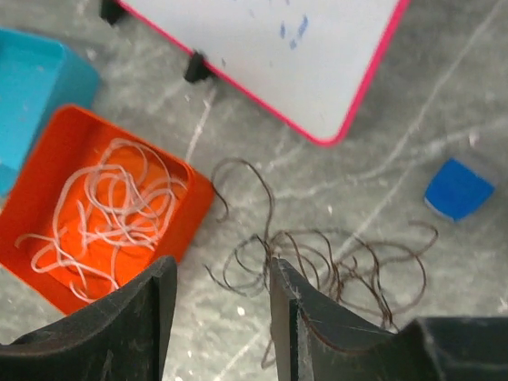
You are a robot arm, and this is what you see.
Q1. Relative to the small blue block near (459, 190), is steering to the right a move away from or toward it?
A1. toward

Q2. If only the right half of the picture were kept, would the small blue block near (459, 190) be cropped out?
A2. no

